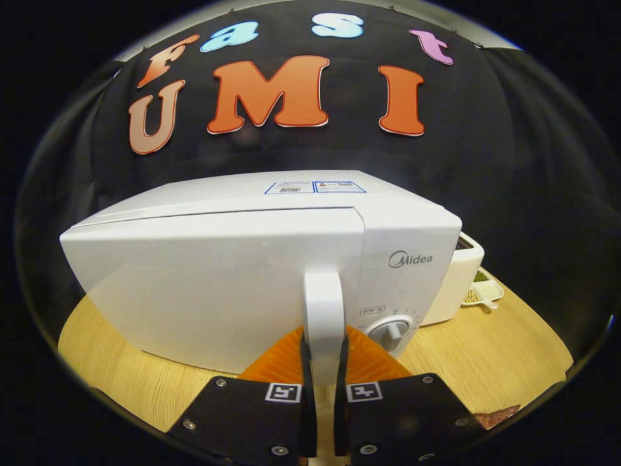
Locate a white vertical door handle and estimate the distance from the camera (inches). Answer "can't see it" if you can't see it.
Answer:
323,310, 4.2 inches
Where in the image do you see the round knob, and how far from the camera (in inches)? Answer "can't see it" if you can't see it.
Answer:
392,331, 5.6 inches
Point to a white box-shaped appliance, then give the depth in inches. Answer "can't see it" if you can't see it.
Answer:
458,278, 9.3 inches
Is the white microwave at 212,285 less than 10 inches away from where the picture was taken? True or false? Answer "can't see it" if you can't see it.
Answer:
true
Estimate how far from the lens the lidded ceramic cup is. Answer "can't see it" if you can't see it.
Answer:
can't see it
